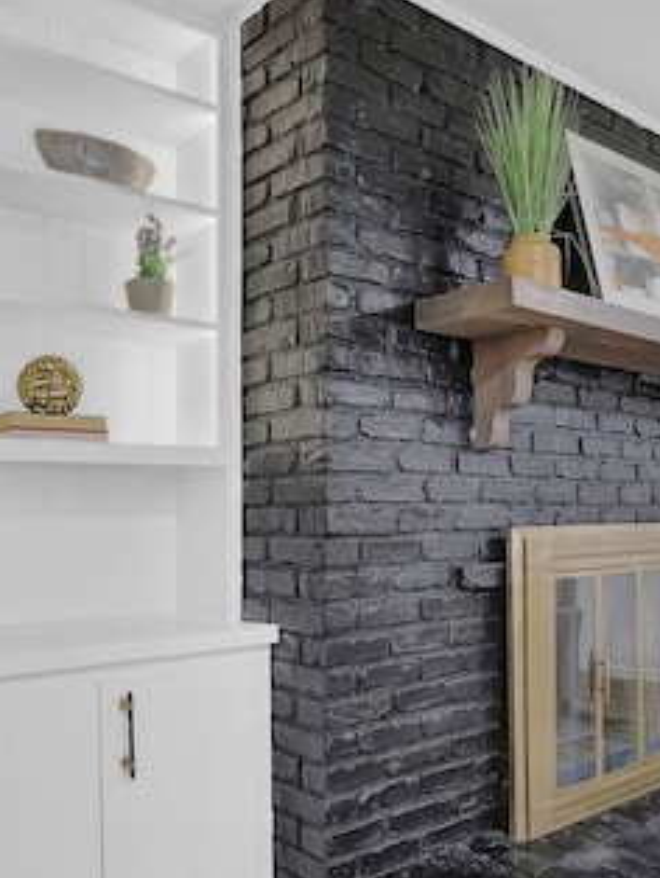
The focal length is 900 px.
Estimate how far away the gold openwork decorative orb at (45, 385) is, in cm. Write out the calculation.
Endpoints: (15, 385), (83, 385)
True size ≈ 16.5 cm
Apparent size = 83 − 15 = 68 px
Distance from the camera = focal length × true size / apparent size = 900 × 16.5 / 68 = 218.4 cm
